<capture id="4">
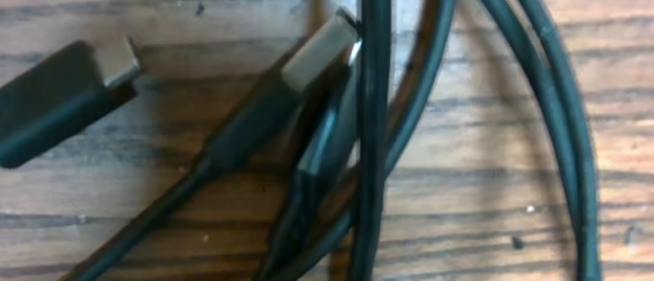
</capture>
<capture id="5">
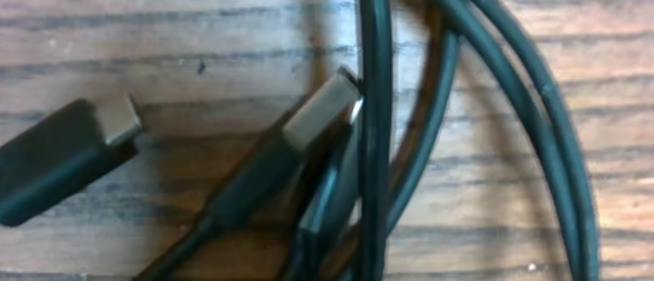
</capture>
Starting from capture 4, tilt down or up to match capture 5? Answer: up
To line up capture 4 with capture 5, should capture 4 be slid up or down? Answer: down
